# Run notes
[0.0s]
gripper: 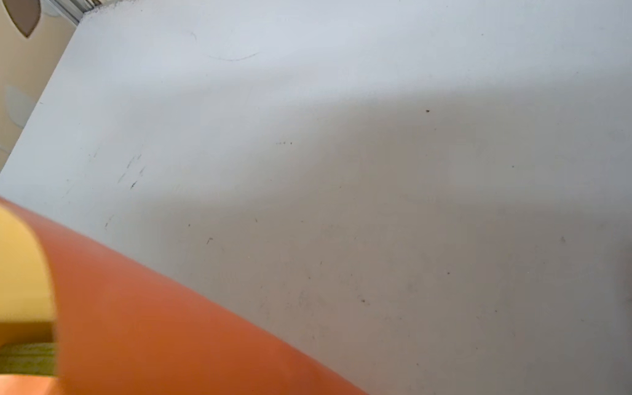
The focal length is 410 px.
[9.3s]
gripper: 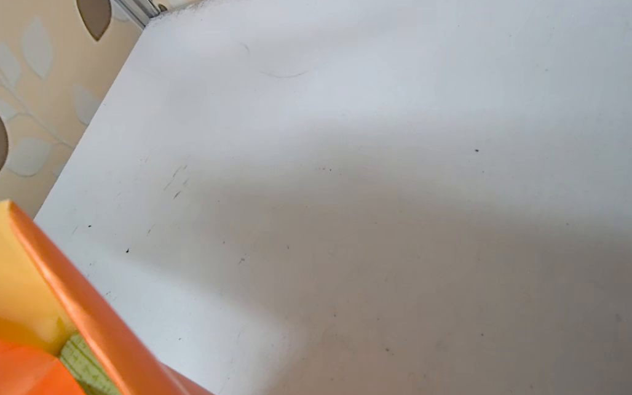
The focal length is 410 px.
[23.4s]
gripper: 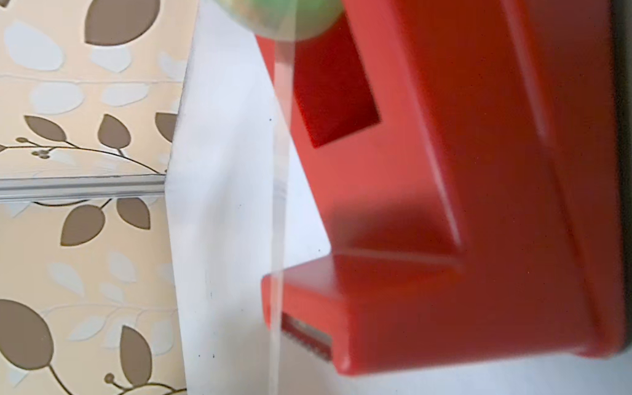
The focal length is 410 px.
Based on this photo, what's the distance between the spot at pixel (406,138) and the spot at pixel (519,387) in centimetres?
8.0 centimetres.
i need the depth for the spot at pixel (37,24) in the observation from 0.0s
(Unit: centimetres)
64.7 centimetres.
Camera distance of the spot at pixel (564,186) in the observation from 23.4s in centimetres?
8.5 centimetres.
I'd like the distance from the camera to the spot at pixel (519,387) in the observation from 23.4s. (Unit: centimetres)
11.8 centimetres.
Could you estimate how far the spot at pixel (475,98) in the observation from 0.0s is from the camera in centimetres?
25.6 centimetres.
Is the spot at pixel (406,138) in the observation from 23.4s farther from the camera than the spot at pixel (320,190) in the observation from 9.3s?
Nope.
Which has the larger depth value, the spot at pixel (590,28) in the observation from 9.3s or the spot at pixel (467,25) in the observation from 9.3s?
The spot at pixel (467,25) in the observation from 9.3s.
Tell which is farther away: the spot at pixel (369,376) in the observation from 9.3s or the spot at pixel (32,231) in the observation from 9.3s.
The spot at pixel (369,376) in the observation from 9.3s.
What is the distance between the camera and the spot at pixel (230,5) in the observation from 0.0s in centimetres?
44.0 centimetres.
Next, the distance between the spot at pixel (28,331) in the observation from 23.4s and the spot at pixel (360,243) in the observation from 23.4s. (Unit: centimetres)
82.8 centimetres.
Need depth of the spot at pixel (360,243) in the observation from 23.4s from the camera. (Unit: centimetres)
10.5 centimetres.
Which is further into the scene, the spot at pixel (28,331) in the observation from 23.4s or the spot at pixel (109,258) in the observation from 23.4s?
The spot at pixel (109,258) in the observation from 23.4s.
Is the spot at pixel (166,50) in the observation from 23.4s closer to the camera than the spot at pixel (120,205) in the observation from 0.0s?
Nope.
